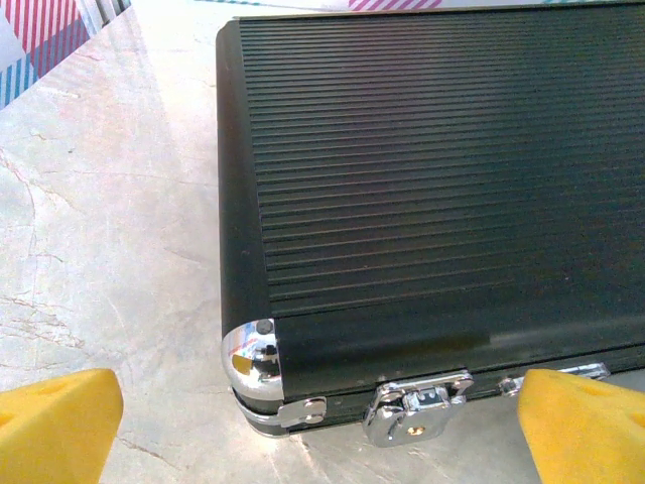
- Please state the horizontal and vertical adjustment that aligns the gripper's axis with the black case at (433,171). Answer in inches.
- 1.5 in to the right, 1.4 in up
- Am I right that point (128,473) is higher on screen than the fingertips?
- no
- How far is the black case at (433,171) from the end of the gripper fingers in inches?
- 3.2 in
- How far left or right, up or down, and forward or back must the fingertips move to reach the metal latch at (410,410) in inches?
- 0.9 in to the right, 0.5 in down, 0.2 in forward
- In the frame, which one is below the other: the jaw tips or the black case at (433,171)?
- the jaw tips
